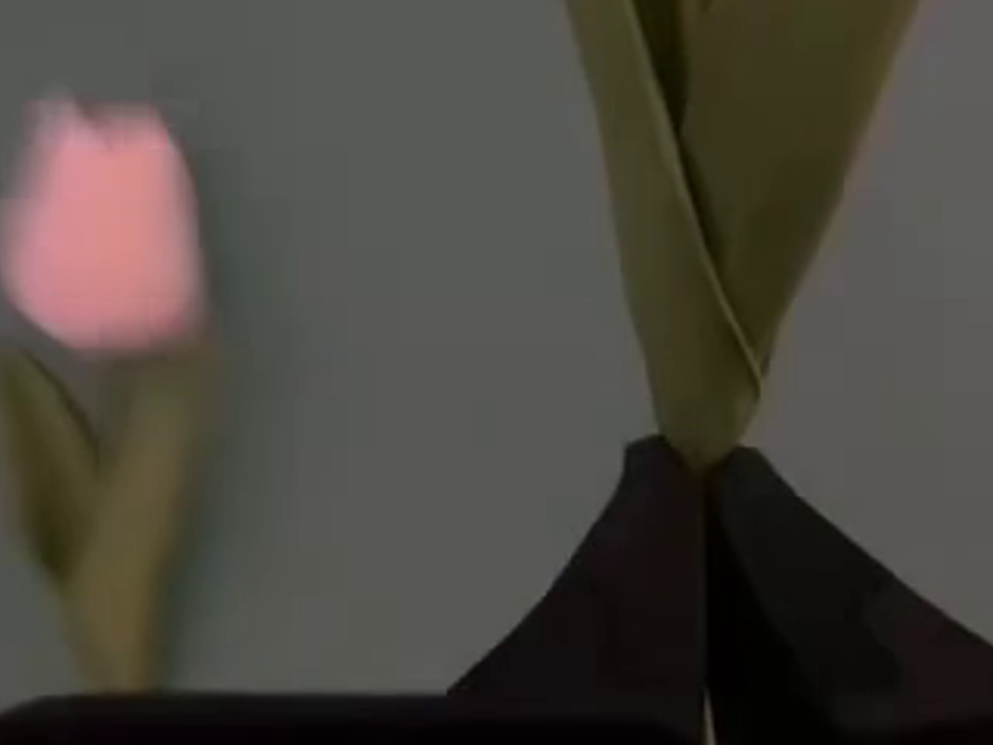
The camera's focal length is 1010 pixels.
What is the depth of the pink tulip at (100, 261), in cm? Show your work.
Real size ≈ 5.2 cm
Edges: (100, 107), (100, 349)
Apparent size = 349 - 107 = 242 px
Distance = focal length · real size / apparent size = 1010 · 5.2 / 242 = 21.7 cm
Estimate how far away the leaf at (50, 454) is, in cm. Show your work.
Real size ≈ 4.4 cm
Edges: (33, 359), (70, 563)
Apparent size = √((70 - 33)² + (563 - 359)²) = 207 px
Distance = focal length · real size / apparent size = 1010 · 4.4 / 207 = 21.5 cm
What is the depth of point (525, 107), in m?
0.214
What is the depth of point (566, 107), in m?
0.214
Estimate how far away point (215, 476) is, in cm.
21.4
